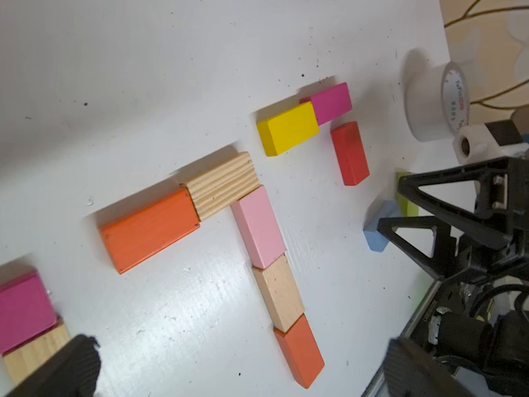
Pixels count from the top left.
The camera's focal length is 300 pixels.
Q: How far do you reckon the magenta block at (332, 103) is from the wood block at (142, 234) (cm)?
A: About 21.7 cm, straight-line.
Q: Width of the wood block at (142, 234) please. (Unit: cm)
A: Close to 2.9 cm.
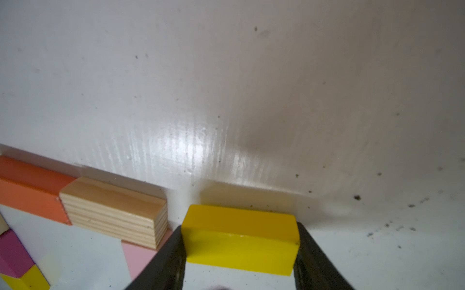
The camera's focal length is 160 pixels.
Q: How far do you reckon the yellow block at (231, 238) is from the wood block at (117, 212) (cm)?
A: About 7.1 cm, straight-line.
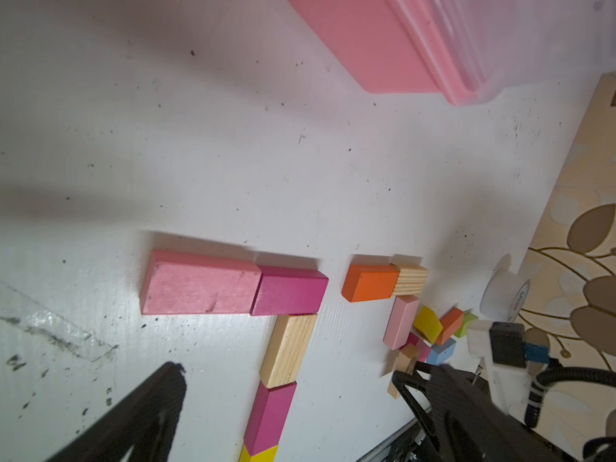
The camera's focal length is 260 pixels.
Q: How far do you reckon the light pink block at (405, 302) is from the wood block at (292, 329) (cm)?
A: About 15.6 cm, straight-line.
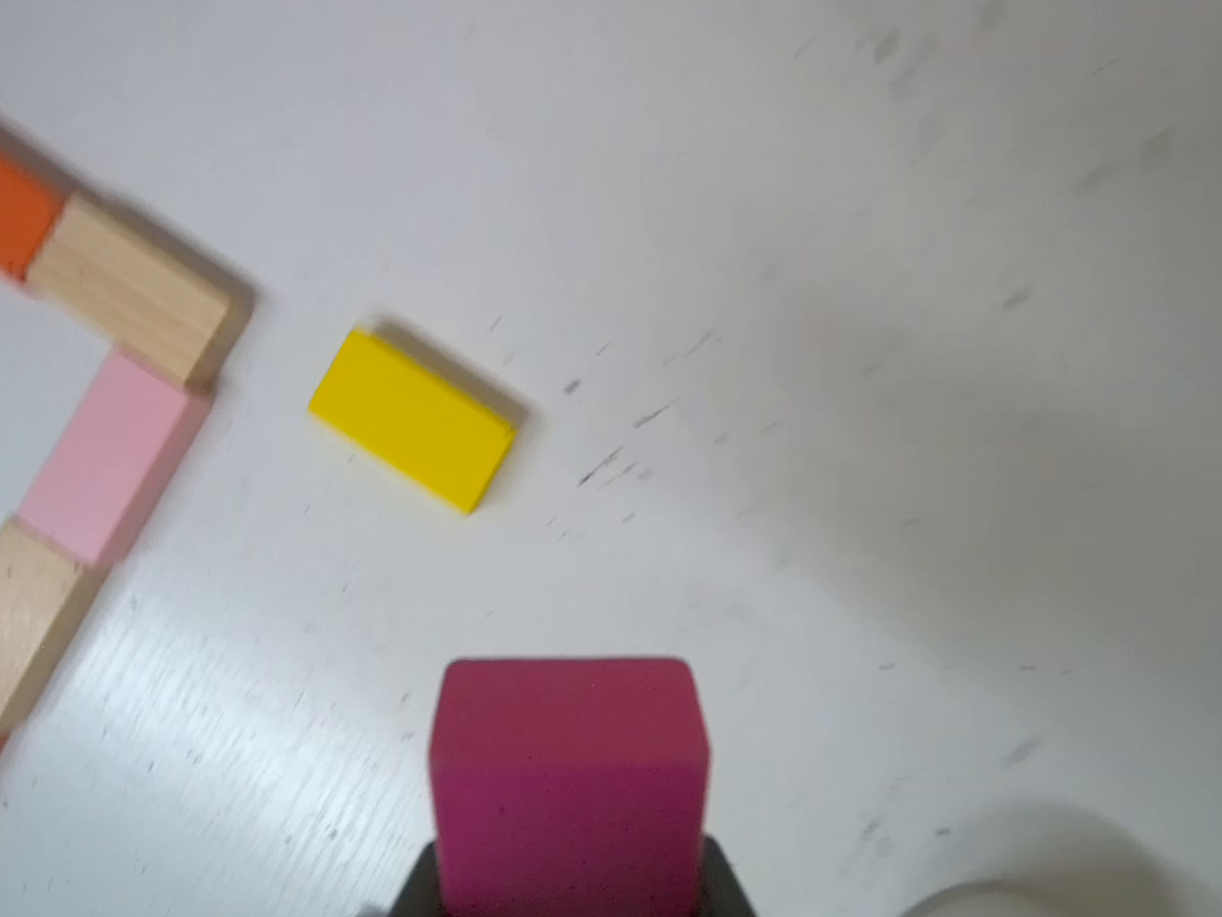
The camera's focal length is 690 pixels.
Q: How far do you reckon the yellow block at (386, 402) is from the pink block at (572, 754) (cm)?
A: About 16.1 cm, straight-line.
